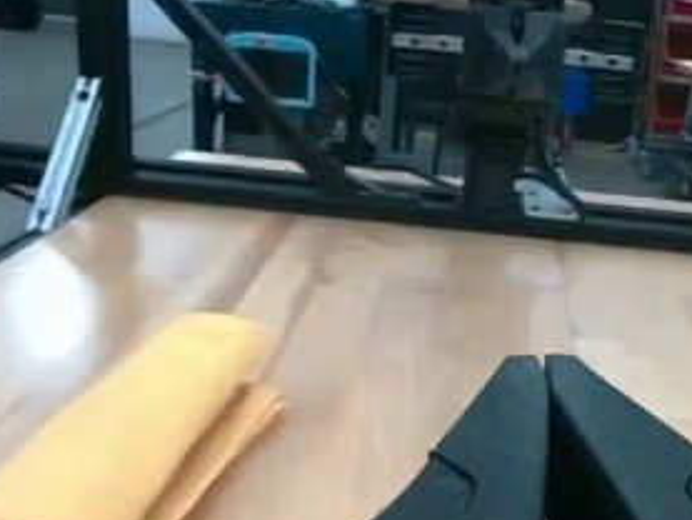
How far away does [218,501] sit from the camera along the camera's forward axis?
37.4cm

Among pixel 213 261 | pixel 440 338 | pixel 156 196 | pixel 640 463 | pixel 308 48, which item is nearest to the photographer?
pixel 640 463

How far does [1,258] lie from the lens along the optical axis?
621 millimetres

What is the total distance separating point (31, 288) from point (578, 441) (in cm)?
54.3

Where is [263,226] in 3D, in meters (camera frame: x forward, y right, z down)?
(0.710, -0.067, -0.029)

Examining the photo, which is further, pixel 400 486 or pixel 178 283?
pixel 178 283

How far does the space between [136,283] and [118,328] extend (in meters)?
0.071

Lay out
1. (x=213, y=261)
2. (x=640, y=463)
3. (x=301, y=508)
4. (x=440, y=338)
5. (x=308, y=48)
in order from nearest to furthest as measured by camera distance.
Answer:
(x=640, y=463) → (x=301, y=508) → (x=440, y=338) → (x=213, y=261) → (x=308, y=48)

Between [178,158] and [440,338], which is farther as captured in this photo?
[178,158]

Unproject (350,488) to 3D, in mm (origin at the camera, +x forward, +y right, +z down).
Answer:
(382, 3, 106)

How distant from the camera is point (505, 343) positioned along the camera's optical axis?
52.2 centimetres

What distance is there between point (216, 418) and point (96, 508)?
95 mm

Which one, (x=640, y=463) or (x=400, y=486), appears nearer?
(x=640, y=463)

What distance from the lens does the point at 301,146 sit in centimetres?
73.8

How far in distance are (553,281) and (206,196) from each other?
1.067 ft

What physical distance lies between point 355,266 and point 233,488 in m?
0.278

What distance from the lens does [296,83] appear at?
2.425 m

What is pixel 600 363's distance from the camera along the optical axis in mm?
503

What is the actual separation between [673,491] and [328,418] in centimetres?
37.9

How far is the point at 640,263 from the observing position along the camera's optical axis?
2.194 ft

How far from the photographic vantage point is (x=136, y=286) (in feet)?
1.916

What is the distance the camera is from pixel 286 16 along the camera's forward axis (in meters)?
2.477

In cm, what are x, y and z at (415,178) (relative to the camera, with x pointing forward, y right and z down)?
(82.3, 7.3, -8.2)
